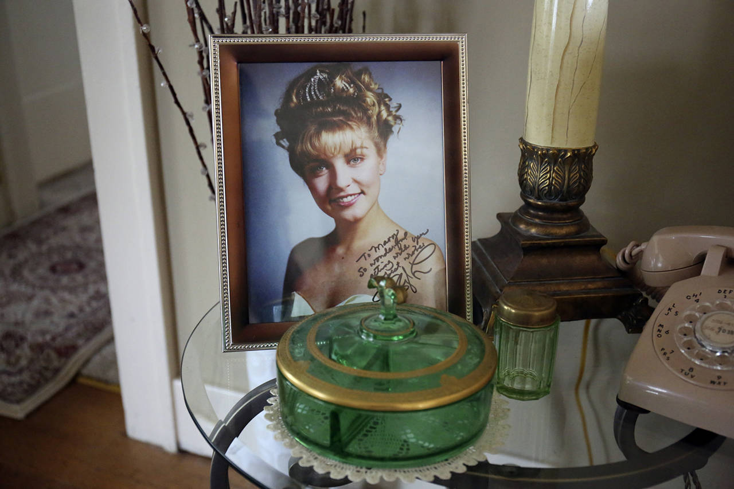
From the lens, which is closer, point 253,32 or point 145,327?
point 253,32

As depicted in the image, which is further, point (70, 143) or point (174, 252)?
point (70, 143)

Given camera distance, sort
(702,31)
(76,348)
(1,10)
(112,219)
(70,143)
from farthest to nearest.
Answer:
(70,143), (1,10), (76,348), (112,219), (702,31)

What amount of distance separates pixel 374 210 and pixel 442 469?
0.29m

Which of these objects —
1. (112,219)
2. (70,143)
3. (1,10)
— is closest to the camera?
(112,219)

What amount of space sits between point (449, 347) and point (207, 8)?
74 centimetres

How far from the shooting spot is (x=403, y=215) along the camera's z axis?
723 mm

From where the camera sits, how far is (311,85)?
2.27 ft

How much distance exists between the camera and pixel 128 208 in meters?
1.25

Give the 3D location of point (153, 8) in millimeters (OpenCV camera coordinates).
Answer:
(-356, -394, 1093)

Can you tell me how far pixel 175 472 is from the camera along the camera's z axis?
4.78 feet

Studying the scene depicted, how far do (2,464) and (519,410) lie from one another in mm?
1345

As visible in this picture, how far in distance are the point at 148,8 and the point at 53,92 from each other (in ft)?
7.32

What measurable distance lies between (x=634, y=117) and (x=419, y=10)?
34 cm

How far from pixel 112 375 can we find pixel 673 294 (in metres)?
1.57

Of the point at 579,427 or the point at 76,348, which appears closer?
the point at 579,427

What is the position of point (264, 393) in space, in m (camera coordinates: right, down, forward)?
(-0.10, 0.15, 0.66)

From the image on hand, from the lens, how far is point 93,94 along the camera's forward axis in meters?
1.17

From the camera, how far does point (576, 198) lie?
727 mm

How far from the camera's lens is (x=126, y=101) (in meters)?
1.15

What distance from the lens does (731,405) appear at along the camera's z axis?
560 millimetres

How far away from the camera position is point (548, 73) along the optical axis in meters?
0.67

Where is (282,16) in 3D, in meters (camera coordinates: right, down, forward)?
(-0.11, -0.30, 0.85)
